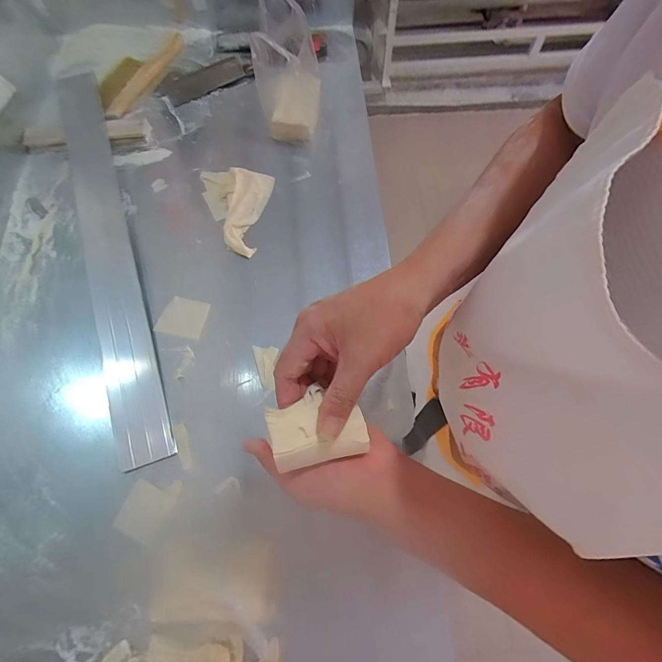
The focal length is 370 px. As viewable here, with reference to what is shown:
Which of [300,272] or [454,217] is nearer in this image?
[454,217]

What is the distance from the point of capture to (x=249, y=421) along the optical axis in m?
0.64

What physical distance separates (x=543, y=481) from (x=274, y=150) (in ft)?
2.88

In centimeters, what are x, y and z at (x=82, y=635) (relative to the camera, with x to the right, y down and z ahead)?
(-35.6, 43.5, 52.7)

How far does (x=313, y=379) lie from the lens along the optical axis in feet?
1.08

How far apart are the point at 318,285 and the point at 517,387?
541 millimetres

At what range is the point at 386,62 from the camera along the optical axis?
7.075 ft

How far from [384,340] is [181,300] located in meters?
0.56

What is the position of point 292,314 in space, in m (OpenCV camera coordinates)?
(-0.076, -0.031, 0.719)

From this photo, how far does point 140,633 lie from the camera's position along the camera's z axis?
1.723 ft

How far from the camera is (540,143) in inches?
13.00

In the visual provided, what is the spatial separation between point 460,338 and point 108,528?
0.61m

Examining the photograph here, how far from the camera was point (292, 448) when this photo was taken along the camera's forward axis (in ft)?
0.93

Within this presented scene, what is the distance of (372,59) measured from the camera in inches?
81.60

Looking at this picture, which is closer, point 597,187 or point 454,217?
point 597,187

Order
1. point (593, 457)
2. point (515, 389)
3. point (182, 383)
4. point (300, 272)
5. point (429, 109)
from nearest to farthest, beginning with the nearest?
1. point (593, 457)
2. point (515, 389)
3. point (182, 383)
4. point (300, 272)
5. point (429, 109)

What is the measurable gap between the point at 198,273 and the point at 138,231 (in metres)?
0.17

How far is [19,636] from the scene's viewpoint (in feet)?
1.74

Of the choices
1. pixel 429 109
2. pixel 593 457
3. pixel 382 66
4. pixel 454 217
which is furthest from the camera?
pixel 429 109

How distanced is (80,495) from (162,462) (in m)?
0.14

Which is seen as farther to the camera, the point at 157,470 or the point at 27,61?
the point at 27,61

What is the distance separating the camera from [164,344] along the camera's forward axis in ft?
2.25

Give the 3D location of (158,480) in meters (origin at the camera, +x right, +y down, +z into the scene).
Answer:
(-0.277, 0.242, 0.594)
